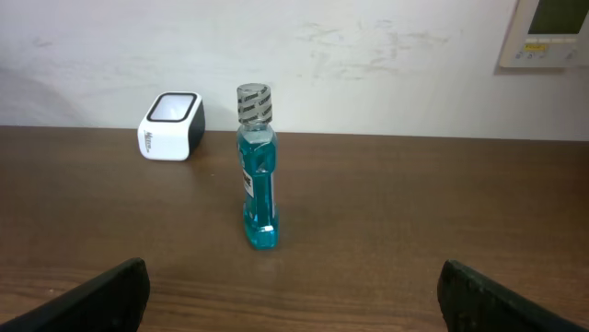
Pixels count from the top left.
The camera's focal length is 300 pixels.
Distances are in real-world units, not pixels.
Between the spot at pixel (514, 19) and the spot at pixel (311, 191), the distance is 45 centimeters.
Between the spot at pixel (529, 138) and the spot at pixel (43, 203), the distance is 86 centimeters.
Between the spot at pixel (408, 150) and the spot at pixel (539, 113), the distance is 27 centimeters.
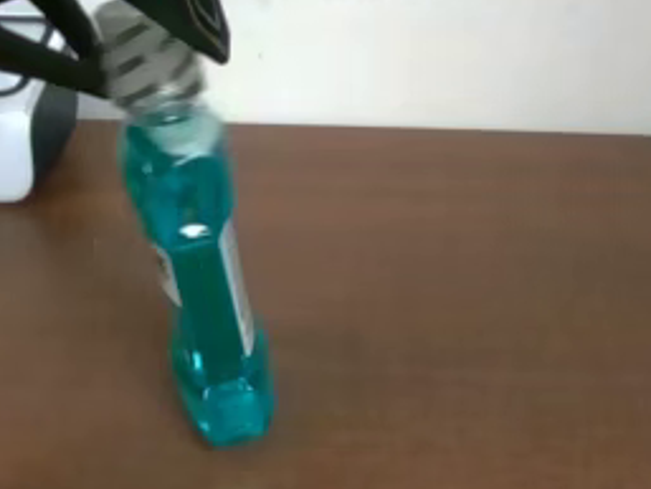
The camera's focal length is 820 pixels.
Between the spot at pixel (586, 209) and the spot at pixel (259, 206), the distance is 21 centimeters.
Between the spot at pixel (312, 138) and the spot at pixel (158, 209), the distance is 34 centimeters.
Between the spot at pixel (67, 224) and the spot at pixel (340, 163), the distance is 19 centimeters.
